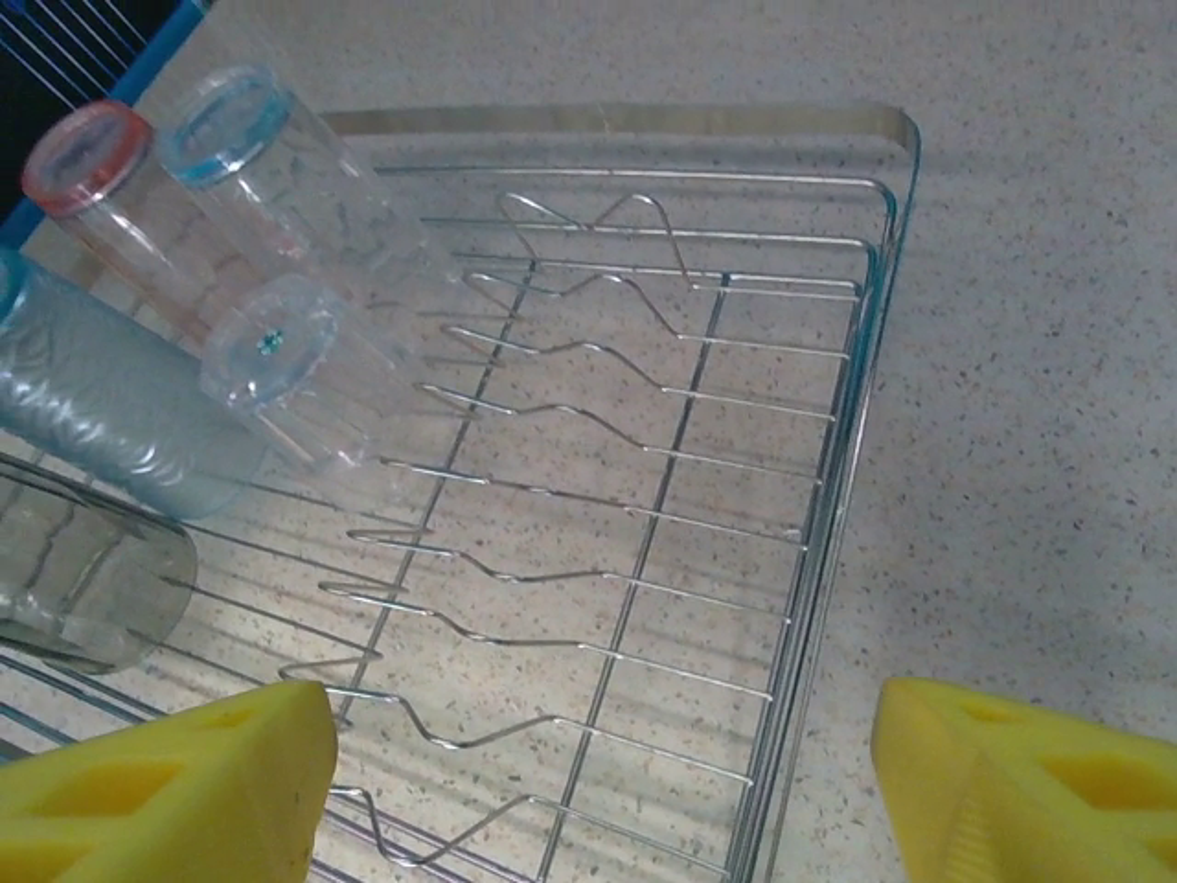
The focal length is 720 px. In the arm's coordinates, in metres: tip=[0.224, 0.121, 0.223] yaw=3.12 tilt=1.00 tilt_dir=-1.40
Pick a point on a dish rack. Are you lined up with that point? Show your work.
Dish rack: at (561, 648)
Going straight down, the gripper lands at: (761, 804)
Gap right in the picture ≈ -0.080 m
Gap up in the picture ≈ 0.065 m
Picture right, in the arm's axes = (cos(yaw), sin(yaw)) = (cos(3.12), sin(3.12)) = (-1.000, 0.022)
Picture up, in the arm's axes = (-sin(yaw), cos(yaw)) = (-0.022, -1.000)
Move = gap right × picture right + gap up × picture up = -0.080 × (-1.000, 0.022) + 0.065 × (-0.022, -1.000) = (0.079, -0.067) m
New position = tip + move = (0.224, 0.121) + (0.079, -0.067) = (0.303, 0.054) m
Length of the move = √(0.079² + (-0.067)²) = 0.104 m
Lined up (within 0.02 m)? 0.104 ≥ 0.02, so no
